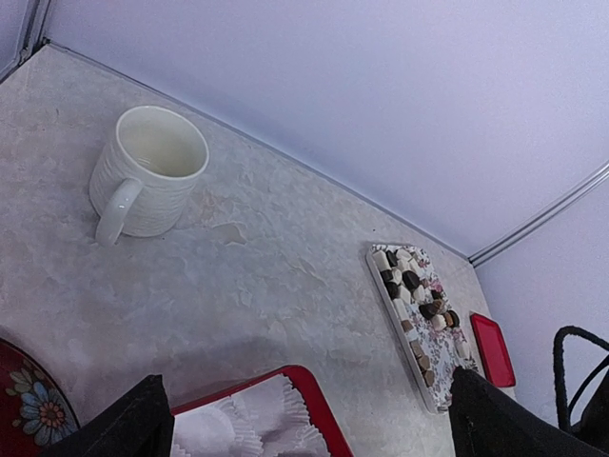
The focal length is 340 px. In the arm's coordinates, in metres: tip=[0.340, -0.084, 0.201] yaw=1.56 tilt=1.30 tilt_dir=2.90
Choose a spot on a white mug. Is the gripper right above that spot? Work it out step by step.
White mug: at (131, 181)
Where the gripper would land: (148, 435)
Gap right in the image ≈ -0.079 m
Gap up in the image ≈ 0.162 m
Image right, in the arm's axes = (cos(yaw), sin(yaw)) = (cos(1.56), sin(1.56)) = (0.011, 1.000)
Image up, in the arm's axes = (-sin(yaw), cos(yaw)) = (-1.000, 0.011)
Move = gap right × image right + gap up × image up = -0.079 × (0.011, 1.000) + 0.162 × (-1.000, 0.011) = (-0.163, -0.077) m
New position = tip + move = (0.340, -0.084) + (-0.163, -0.077) = (0.177, -0.161) m
Length of the move = √((-0.163)² + (-0.077)²) = 0.180 m
Lined up (within 0.02 m)? 0.180 ≥ 0.02, so no
